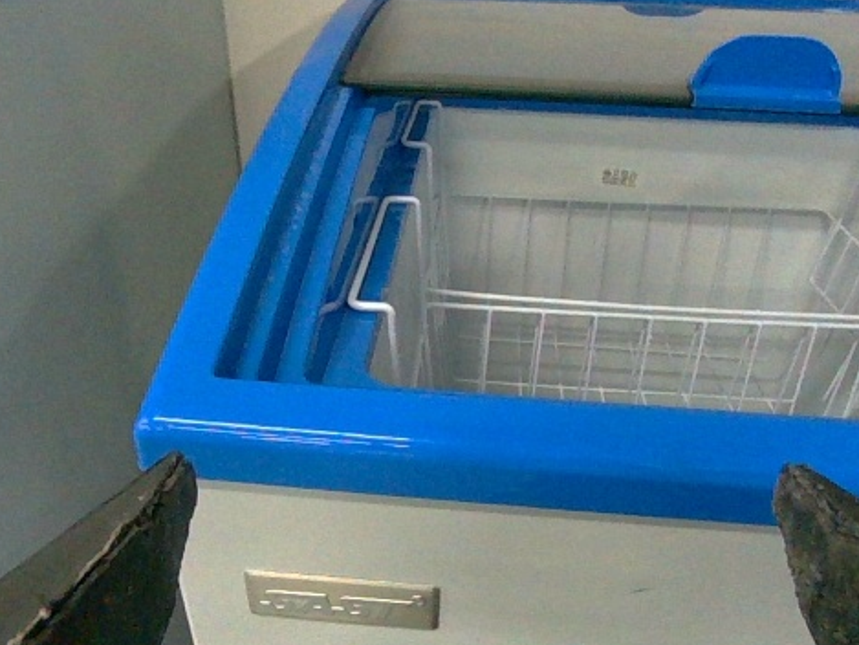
In the left-right direction, the blue lid handle seen at (775, 74) is displaced from the claw by 19.8 cm to the right.
The remaining forward travel before the fingers are even with the blue lid handle seen at (775, 74) is 35.9 cm.
